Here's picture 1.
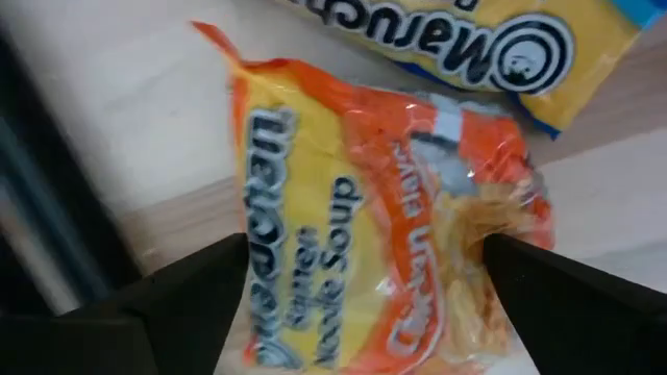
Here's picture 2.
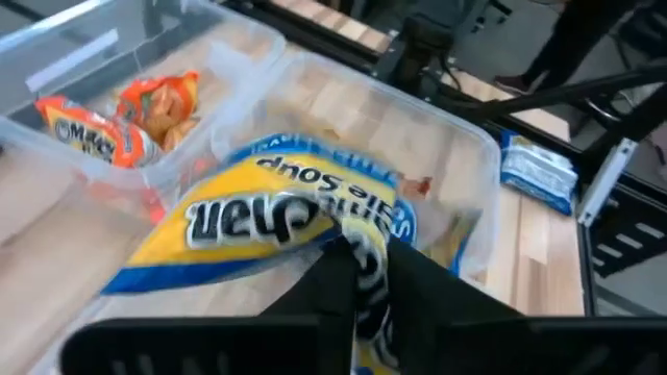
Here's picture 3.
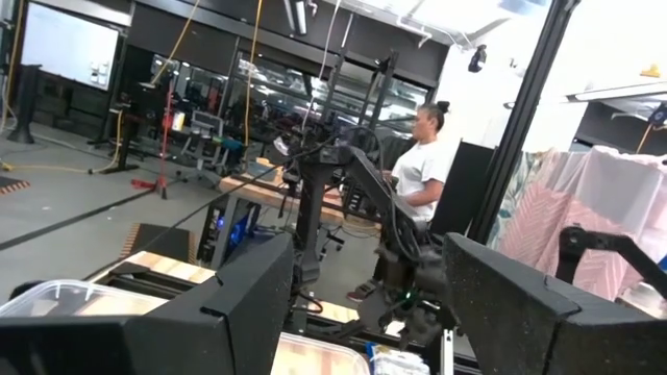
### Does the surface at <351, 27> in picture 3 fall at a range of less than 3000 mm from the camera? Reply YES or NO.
NO

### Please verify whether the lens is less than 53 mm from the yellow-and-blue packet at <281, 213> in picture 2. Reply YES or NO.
NO

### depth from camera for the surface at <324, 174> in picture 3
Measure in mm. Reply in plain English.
710 mm from the camera.

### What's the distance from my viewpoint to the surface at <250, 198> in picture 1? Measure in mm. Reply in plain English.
It's roughly 98 mm from the lens.

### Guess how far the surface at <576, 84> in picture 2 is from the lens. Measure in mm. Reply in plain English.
569 mm or so.

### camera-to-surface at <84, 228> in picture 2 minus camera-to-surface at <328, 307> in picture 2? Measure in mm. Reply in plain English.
About 295 mm further away.

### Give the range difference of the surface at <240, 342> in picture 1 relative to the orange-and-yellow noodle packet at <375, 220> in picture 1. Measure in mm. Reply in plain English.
The surface at <240, 342> in picture 1 is farther by 69 mm.

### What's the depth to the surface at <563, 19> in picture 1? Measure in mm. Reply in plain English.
86 mm, roughly.

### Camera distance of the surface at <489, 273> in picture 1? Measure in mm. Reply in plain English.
Around 105 mm.

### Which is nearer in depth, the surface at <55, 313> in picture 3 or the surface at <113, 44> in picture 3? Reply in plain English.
The closer one is the surface at <55, 313> in picture 3.

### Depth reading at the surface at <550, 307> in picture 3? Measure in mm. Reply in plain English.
60 mm or so.

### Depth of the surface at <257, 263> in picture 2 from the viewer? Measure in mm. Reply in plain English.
About 101 mm from the camera.

